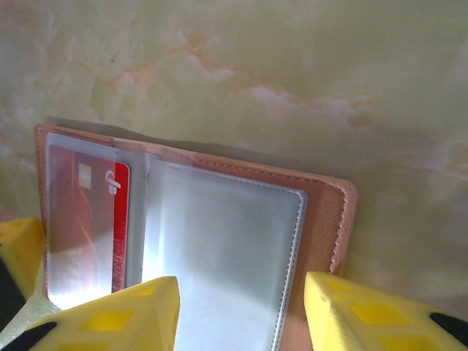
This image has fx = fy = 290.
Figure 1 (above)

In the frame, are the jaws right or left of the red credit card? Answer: right
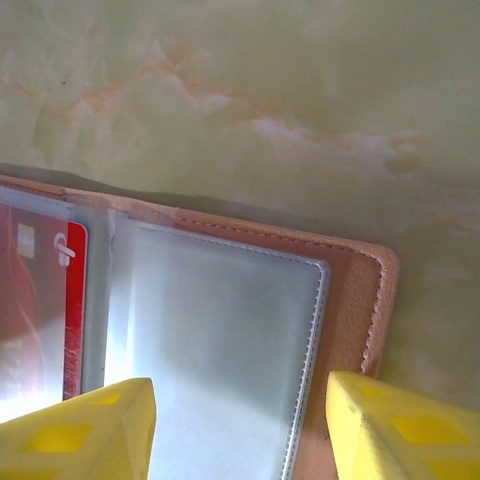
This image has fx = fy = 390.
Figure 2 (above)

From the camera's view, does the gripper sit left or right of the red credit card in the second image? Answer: right
